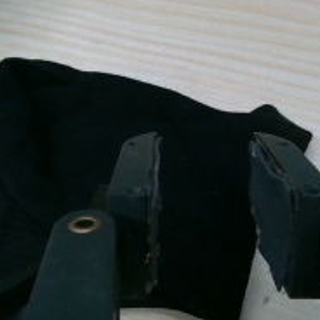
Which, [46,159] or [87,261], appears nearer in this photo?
[87,261]

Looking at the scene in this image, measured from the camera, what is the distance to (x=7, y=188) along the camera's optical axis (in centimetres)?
16.5

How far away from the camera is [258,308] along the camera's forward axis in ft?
0.431

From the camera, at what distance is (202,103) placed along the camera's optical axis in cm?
17.5

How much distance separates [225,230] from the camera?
137 millimetres

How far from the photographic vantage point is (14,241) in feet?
0.496

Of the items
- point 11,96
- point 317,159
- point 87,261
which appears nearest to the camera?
point 87,261

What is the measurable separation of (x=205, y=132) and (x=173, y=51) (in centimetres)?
5.6

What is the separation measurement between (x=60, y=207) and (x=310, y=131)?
4.49 inches

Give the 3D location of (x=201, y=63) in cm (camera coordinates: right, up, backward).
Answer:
(2.1, 5.0, -19.1)

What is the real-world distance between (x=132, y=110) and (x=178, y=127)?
0.024m

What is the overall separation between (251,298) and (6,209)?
0.105m

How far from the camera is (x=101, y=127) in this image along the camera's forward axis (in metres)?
0.176

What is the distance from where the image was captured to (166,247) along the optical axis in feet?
0.451

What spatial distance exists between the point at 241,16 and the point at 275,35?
0.90 inches

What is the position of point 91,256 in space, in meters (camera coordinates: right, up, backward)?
(-0.011, -0.016, -0.063)

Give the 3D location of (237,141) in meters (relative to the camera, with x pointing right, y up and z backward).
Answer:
(0.033, 0.008, -0.162)

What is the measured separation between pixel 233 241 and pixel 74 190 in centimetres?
7.2

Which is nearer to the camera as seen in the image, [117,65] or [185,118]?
[185,118]

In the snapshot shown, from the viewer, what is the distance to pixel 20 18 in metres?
0.222

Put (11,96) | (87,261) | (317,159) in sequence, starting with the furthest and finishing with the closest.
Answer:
(11,96), (317,159), (87,261)

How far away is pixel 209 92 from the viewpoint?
0.598 feet

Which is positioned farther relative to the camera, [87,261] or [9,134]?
[9,134]
